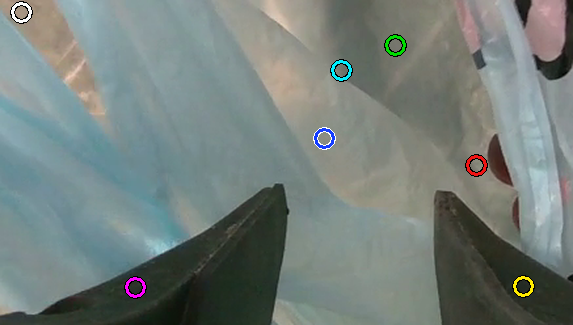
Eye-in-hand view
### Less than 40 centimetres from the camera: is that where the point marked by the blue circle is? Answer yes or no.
Yes.

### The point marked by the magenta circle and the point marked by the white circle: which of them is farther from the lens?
point marked by the white circle

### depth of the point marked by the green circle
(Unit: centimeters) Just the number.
22.9

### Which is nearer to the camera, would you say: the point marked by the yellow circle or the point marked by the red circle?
point marked by the yellow circle

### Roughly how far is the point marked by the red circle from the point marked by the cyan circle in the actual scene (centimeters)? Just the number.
6.8

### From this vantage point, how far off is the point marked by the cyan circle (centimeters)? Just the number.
23.4

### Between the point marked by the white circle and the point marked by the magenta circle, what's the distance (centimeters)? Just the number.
28.7

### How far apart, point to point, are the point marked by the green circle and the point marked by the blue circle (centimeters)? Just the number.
4.8

